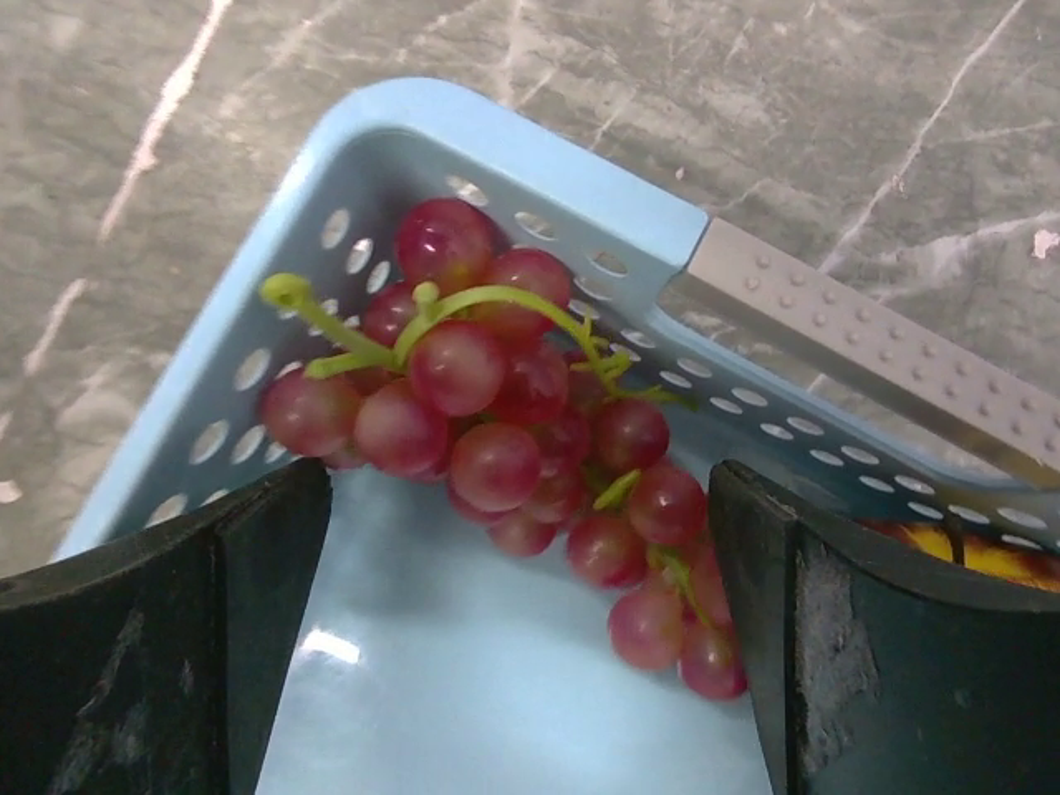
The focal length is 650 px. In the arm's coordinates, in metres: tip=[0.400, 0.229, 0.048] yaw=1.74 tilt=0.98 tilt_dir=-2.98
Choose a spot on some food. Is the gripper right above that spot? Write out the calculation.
Food: at (454, 388)
Where the gripper would land: (528, 466)
Gap right in the picture: about -0.014 m
Gap up in the picture: about 0.015 m
Picture right, in the arm's axes = (cos(yaw), sin(yaw)) = (cos(1.74), sin(1.74)) = (-0.168, 0.986)
Picture up, in the arm's axes = (-sin(yaw), cos(yaw)) = (-0.986, -0.168)
Move = gap right * picture right + gap up * picture up = -0.014 * (-0.168, 0.986) + 0.015 * (-0.986, -0.168) = (-0.012, -0.016) m
New position = tip + move = (0.400, 0.229) + (-0.012, -0.016) = (0.388, 0.213) m
Distance to move = sqrt((-0.012)^2 + (-0.016)^2) = 0.02000 m
Lined up (within 0.02 m)? 0.02000 >= 0.02, so no
